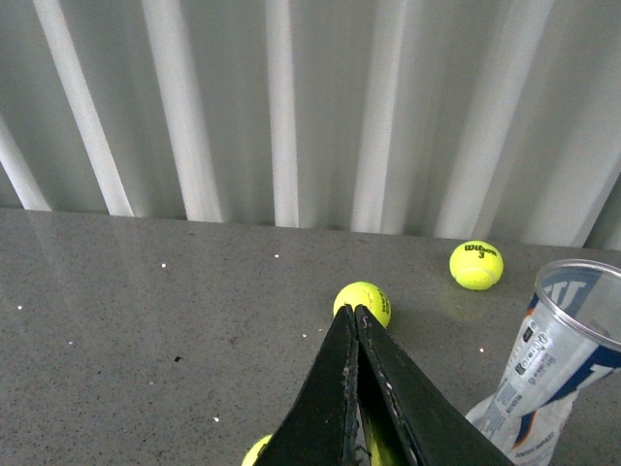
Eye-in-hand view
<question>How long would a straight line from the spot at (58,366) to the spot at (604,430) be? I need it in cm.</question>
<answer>About 57.5 cm</answer>
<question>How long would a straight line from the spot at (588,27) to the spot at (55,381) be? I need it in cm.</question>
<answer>About 74.1 cm</answer>
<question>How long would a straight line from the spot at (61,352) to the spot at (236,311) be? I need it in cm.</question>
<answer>About 20.2 cm</answer>
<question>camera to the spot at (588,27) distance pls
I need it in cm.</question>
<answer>About 47.4 cm</answer>
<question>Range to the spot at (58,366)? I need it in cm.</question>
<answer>About 42.2 cm</answer>
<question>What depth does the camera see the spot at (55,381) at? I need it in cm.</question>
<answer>About 40.7 cm</answer>
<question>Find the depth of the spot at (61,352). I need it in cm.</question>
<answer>About 43.7 cm</answer>
